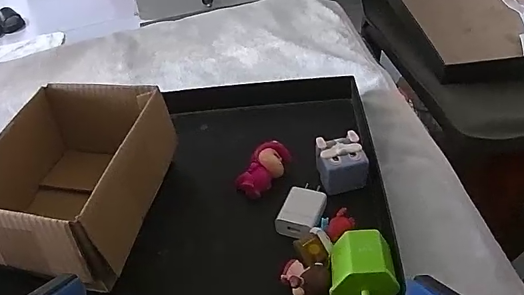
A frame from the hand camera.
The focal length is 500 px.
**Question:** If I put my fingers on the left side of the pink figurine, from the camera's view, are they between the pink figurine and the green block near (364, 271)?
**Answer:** no

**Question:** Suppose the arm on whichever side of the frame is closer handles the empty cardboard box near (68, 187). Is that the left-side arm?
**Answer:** yes

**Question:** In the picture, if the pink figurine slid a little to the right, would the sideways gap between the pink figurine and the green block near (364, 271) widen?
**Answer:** no

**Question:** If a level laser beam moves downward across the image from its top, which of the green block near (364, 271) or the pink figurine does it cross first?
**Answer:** the pink figurine

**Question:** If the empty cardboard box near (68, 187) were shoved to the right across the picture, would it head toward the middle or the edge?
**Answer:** the middle

